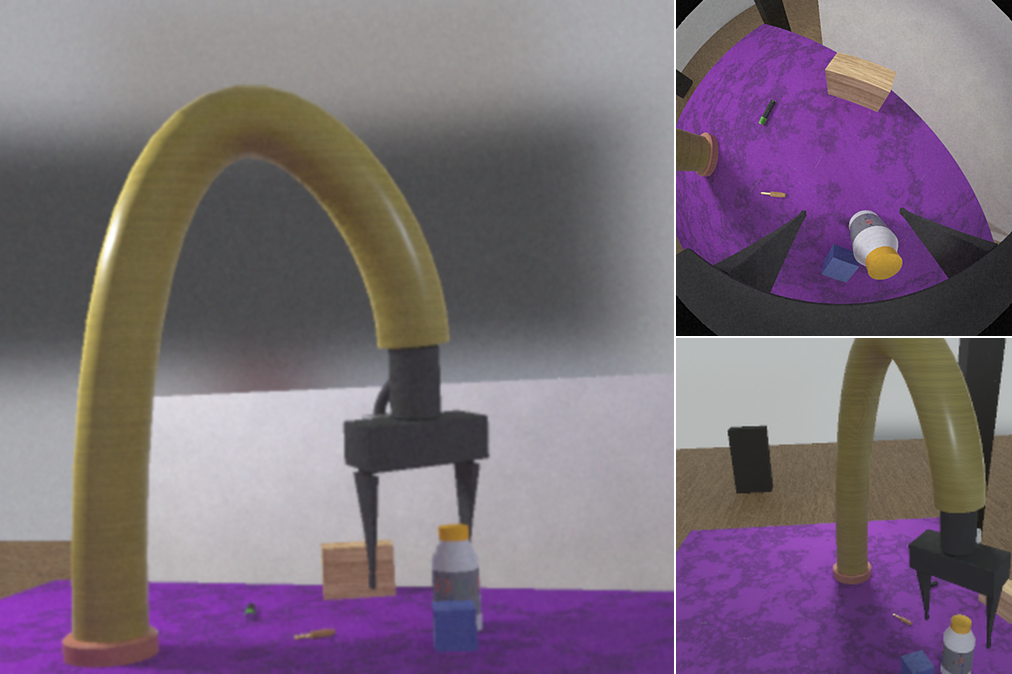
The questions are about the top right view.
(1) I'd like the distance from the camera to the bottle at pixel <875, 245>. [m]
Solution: Somewhere near 0.103 meters.
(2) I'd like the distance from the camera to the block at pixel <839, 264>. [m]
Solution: Somewhere near 0.147 meters.
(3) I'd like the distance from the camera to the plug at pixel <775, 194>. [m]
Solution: Somewhere near 0.177 meters.
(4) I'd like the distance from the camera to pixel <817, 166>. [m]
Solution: Somewhere near 0.187 meters.
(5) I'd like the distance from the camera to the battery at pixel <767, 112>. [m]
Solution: Somewhere near 0.178 meters.
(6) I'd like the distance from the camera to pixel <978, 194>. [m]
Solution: Somewhere near 0.468 meters.
